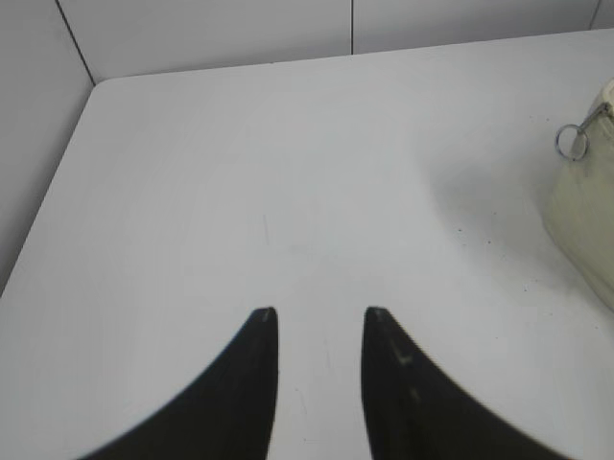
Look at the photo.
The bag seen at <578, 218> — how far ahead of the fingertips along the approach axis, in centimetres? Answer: approx. 26.9 centimetres
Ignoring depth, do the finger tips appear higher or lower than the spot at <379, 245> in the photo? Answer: lower
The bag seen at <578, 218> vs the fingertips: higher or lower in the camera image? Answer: higher
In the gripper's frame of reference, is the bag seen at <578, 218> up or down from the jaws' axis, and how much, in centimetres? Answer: down 6.9 centimetres
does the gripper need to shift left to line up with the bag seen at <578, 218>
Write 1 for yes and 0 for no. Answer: 0
